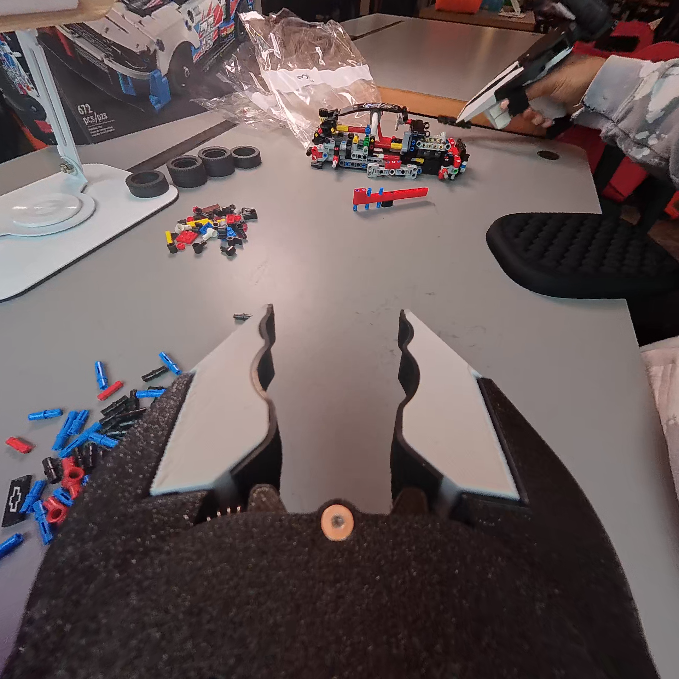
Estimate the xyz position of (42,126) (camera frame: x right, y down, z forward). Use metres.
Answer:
(-0.415, -0.297, 0.398)

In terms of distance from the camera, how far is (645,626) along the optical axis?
0.458ft

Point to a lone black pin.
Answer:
(242, 316)

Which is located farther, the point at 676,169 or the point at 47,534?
the point at 676,169

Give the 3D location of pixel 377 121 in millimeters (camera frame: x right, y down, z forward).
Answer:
(51, -291, 381)

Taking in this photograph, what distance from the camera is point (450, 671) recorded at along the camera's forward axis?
3.7 cm

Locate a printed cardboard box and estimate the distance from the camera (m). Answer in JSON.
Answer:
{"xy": [121, 66], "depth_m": 0.406}

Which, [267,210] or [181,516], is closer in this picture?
[181,516]

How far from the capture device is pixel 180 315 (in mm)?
241

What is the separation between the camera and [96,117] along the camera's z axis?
0.413 meters

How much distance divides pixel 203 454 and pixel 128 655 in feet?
0.110

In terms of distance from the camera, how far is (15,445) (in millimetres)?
170

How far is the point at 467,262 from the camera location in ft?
0.997

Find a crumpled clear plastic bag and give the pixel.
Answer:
(305,69)

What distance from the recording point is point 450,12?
1911mm

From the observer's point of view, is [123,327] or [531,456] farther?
[123,327]

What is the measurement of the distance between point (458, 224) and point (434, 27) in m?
1.384

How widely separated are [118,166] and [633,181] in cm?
122.7

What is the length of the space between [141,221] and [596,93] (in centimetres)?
60.6

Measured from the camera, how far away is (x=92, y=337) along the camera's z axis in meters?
0.223
